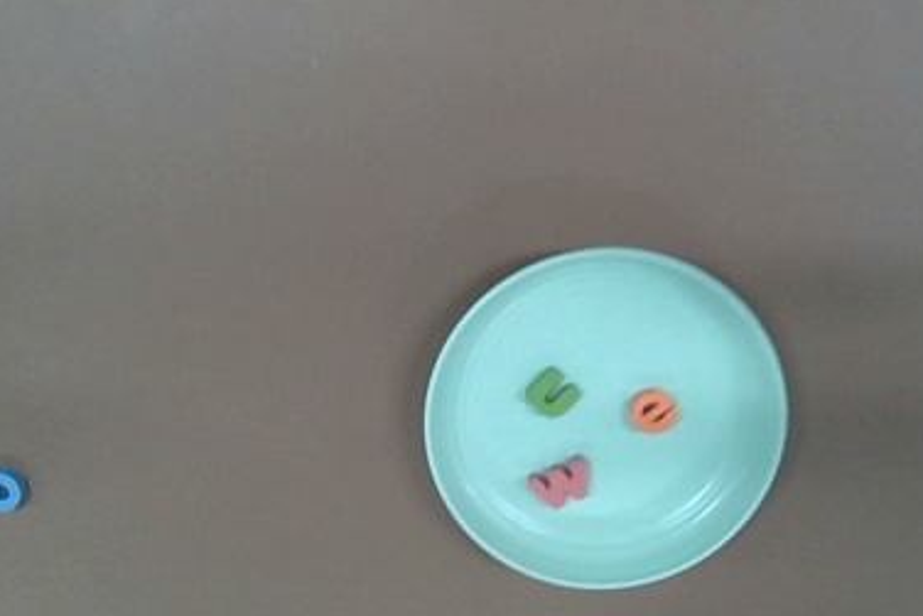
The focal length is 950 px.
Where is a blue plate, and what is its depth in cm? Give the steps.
Location: (624, 322)
Edges: (425, 418), (786, 418)
Apparent span = 786 - 425 = 361 px
Physical span ≈ 19.7 cm
Depth = focal length × physical span / apparent span = 950 × 19.7 / 361 = 51.8 cm
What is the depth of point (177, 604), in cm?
57.7
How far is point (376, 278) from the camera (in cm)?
52.6
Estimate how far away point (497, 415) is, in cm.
53.8
